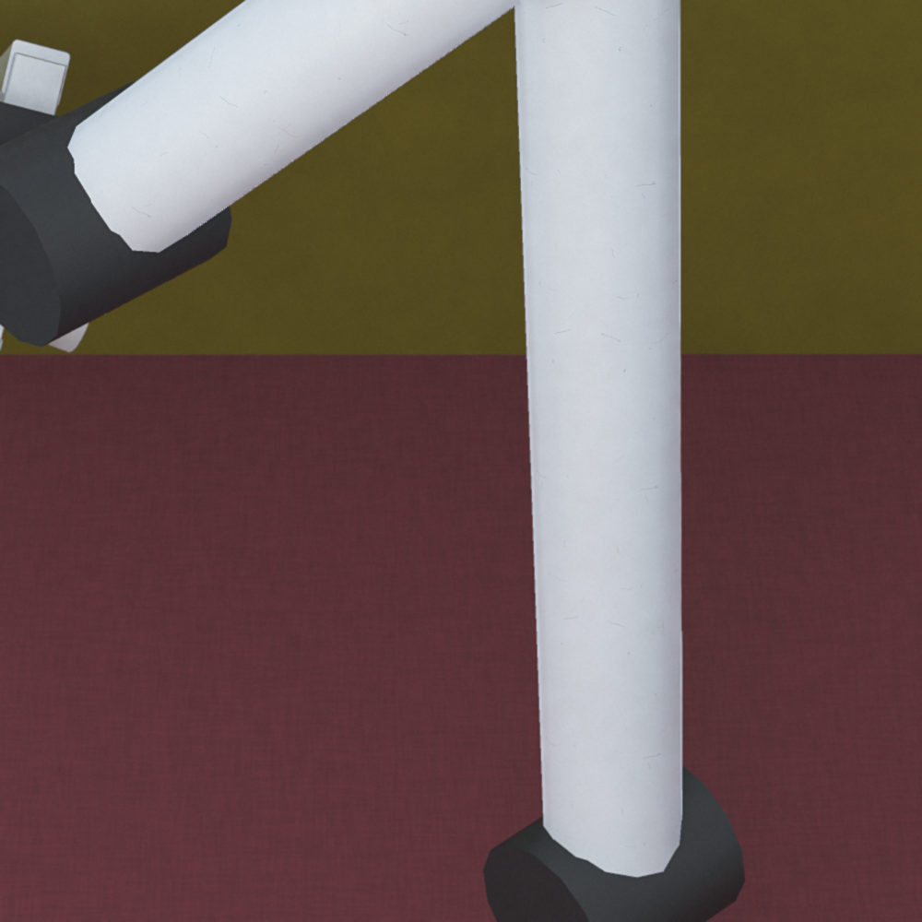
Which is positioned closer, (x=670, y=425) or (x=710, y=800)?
(x=670, y=425)

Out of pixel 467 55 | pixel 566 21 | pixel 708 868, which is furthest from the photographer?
pixel 467 55

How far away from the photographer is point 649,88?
1.07 meters

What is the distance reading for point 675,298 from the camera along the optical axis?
3.692ft

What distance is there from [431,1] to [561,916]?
356mm

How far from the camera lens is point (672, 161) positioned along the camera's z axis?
1093 mm

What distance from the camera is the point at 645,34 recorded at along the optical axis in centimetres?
105.5

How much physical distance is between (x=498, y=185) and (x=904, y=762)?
1.037 feet

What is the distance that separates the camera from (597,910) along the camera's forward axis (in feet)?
4.11

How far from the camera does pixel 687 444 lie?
1657mm

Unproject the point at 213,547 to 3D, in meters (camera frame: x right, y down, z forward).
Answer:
(-0.107, 0.037, 1.602)

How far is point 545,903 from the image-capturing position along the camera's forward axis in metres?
1.27

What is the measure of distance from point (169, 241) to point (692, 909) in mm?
309

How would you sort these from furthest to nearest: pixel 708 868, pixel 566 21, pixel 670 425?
pixel 708 868, pixel 670 425, pixel 566 21

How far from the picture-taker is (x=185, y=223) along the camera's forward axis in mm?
1142

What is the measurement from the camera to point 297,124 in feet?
3.61

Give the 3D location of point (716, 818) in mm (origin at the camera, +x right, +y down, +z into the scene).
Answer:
(88, 124, 1282)

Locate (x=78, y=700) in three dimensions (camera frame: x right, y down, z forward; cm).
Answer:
(-15.8, 9.9, 153.4)

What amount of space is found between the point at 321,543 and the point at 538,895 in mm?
364

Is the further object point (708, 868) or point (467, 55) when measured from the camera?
point (467, 55)

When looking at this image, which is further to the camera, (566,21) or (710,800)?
(710,800)

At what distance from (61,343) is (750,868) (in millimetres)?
345

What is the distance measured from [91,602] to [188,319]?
165 millimetres
